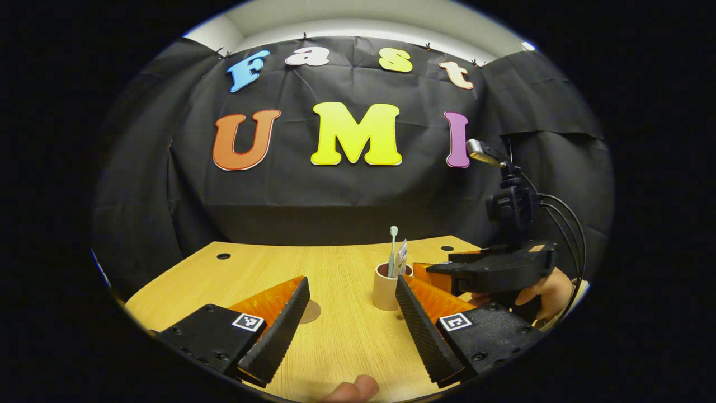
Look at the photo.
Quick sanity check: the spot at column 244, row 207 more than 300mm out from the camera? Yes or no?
Yes
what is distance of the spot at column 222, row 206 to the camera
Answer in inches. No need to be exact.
About 21in.
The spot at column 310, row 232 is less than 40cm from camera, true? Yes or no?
No
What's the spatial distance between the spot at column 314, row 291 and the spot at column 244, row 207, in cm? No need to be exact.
It comes to 43cm.
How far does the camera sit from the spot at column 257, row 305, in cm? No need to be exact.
Close to 9cm.
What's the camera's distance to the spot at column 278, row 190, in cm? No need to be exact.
Approximately 59cm.
